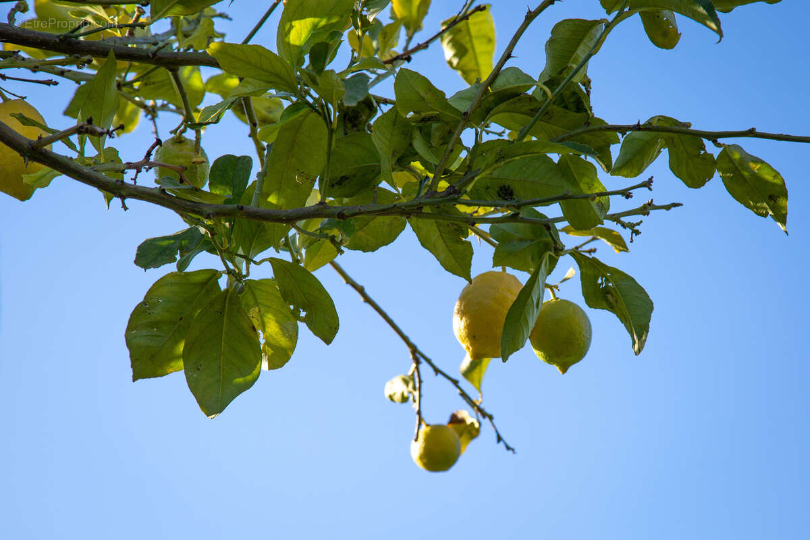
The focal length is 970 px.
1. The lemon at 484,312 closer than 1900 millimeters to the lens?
Yes
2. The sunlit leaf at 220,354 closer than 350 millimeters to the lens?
No
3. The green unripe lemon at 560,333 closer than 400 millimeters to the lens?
No
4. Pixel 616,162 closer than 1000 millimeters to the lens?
Yes
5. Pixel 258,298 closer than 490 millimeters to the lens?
No
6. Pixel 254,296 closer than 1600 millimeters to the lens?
Yes
